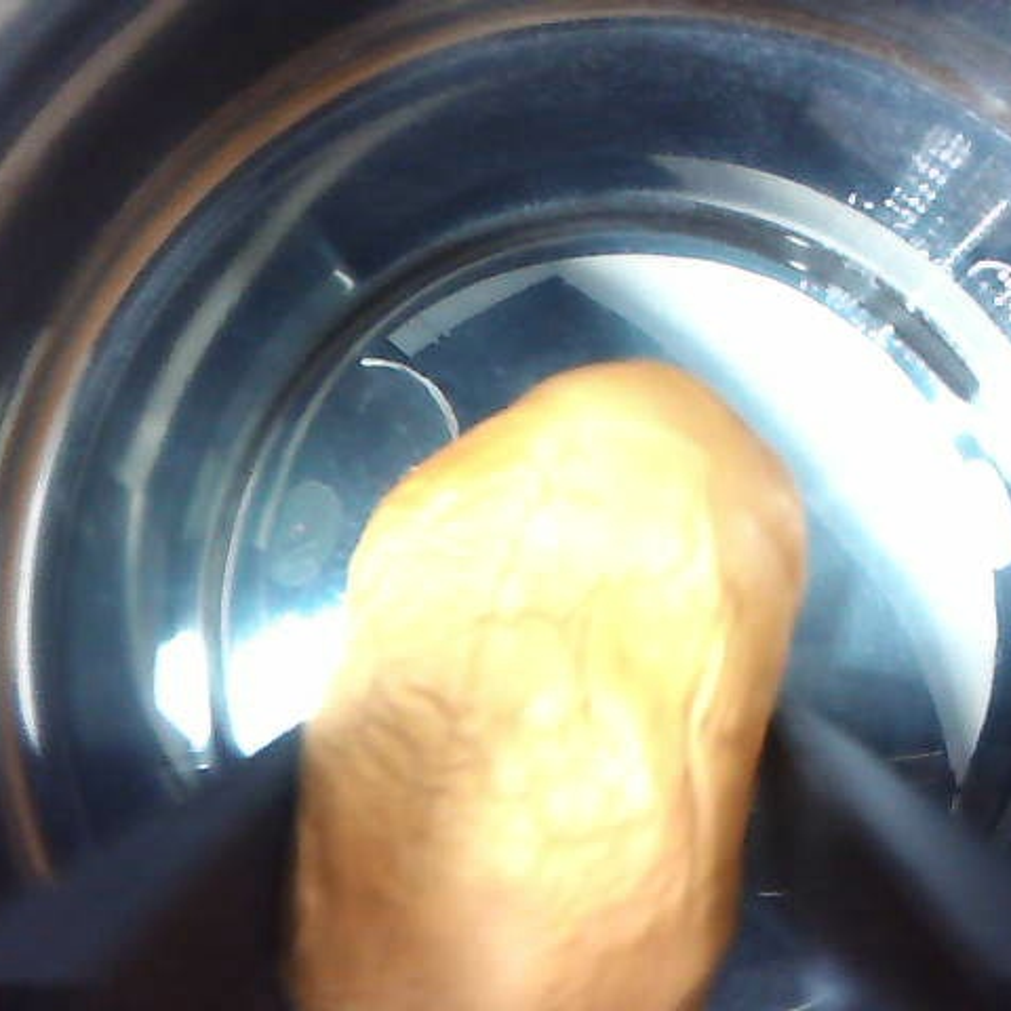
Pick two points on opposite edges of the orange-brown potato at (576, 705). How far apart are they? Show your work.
Physical span ≈ 4.3 cm
Edge pixels: (346, 659), (758, 743)
Span in pixels = √((758 - 346)² + (743 - 659)²) = 420 px
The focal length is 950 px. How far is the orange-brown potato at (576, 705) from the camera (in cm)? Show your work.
Distance = focal length × physical span / span in pixels = 950 × 4.3 / 420 = 9.7 cm
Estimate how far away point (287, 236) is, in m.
0.15
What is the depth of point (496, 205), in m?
0.16
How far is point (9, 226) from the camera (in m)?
0.13
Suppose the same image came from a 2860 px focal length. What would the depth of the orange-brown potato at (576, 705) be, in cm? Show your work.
Distance = focal length × physical span / span in pixels = 2860 × 4.3 / 420 = 29.3 cm
